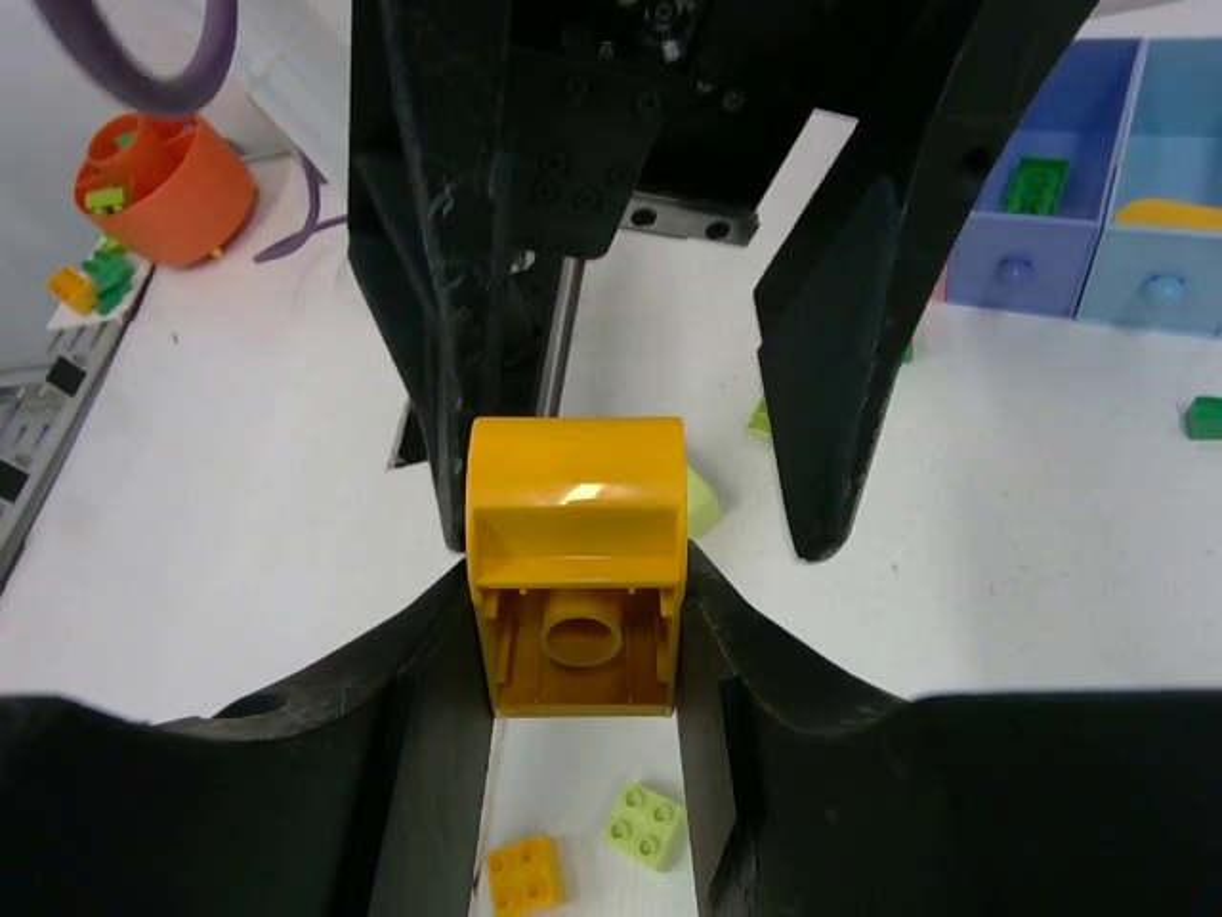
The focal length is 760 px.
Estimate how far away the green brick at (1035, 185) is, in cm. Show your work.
Physical size ≈ 3.2 cm
Opposite edges: (1010, 178), (1060, 192)
Size in pixels = √((1060 − 1010)² + (192 − 178)²) = 52 px
Depth = focal length × physical size ÷ size in pixels = 760 × 3.2 ÷ 52 = 46.8 cm
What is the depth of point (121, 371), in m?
0.721
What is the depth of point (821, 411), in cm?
15.8
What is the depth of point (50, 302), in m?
0.857
